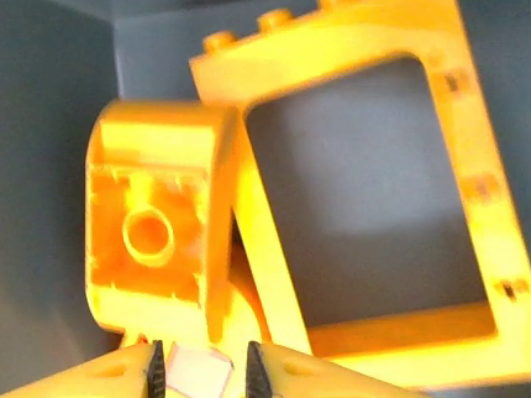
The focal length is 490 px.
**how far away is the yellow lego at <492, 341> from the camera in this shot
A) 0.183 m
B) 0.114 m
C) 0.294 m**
B

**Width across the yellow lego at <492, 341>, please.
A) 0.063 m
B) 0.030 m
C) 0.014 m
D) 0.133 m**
A

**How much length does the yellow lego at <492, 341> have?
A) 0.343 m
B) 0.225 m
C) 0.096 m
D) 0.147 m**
C

